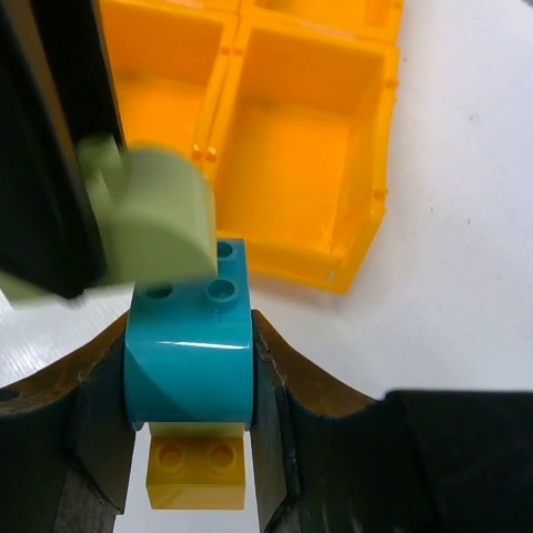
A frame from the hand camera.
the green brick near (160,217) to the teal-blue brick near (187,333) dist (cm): 3.7
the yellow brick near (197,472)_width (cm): 2.7
